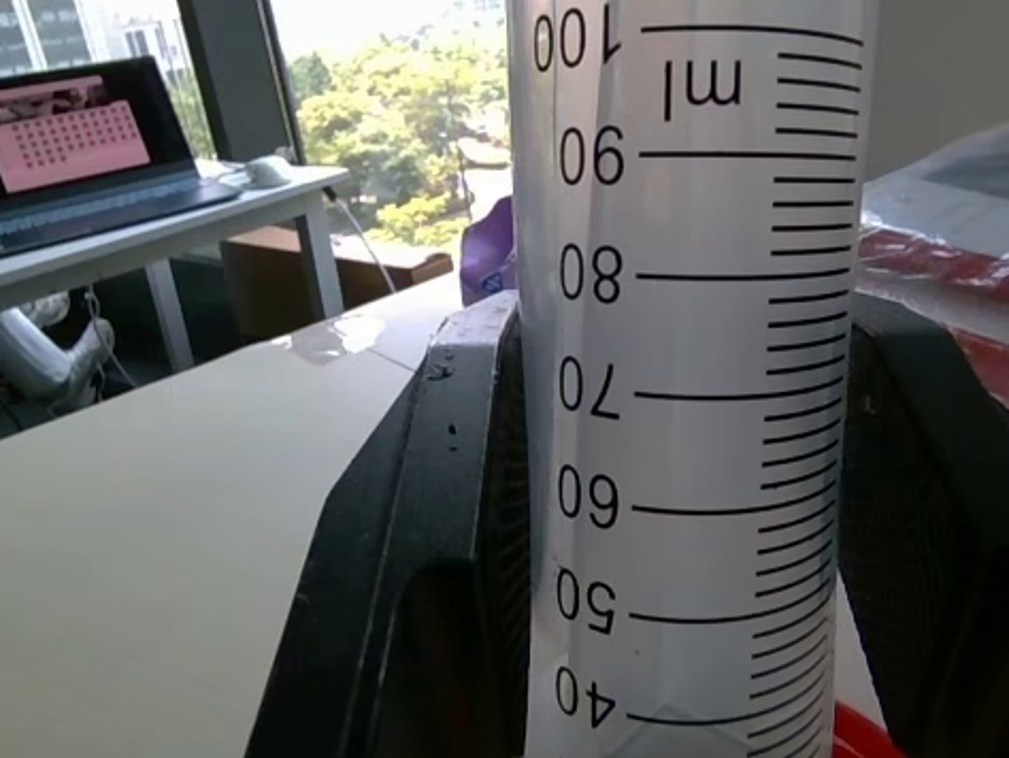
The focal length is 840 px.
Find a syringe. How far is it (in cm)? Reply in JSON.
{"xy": [703, 309], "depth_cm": 6.8}
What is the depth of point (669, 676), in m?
0.076
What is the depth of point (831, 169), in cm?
6.9
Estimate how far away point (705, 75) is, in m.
0.064
